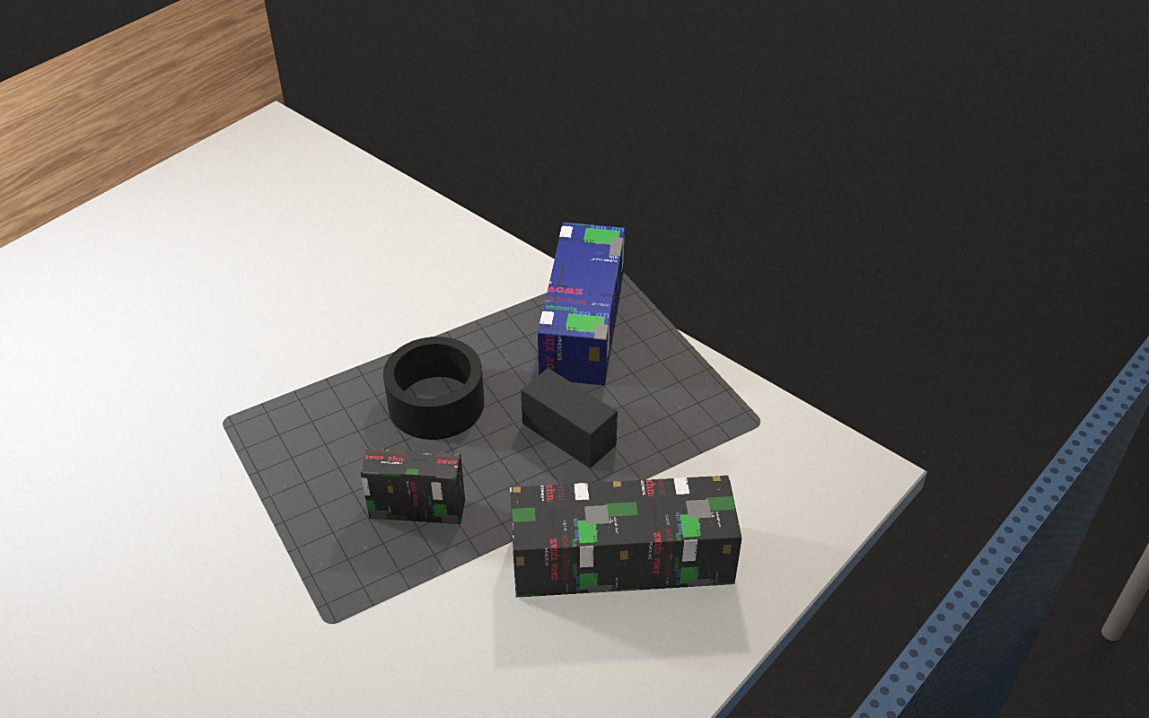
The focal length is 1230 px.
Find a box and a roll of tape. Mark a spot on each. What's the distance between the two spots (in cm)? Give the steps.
Box: at (413, 485), depth ≈ 110.6 cm
Roll of tape: at (427, 365), depth ≈ 126.3 cm
Difference in the image plane ≈ 10.7 cm
Depth difference = 126.3 − 110.6 = 15.7 cm
Straight-line distance = √(difference in the image plane² + depth difference²) = √(10.7² + 15.7²) = 19.0 cm
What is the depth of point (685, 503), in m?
1.07
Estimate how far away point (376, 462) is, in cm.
110.6
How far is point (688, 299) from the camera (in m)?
2.45
